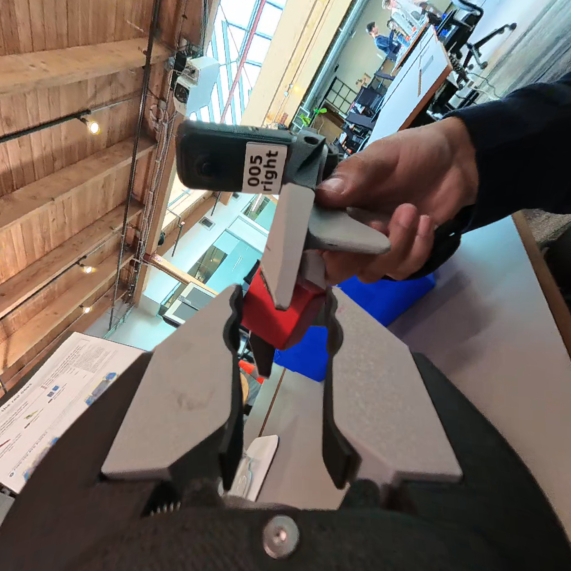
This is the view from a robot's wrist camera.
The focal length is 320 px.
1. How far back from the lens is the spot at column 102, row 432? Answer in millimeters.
67 mm
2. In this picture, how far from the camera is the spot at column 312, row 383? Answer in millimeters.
581 mm
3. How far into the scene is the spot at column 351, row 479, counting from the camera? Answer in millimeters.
68 mm
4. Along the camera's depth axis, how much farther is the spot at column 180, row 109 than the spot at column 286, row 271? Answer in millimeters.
3824 mm
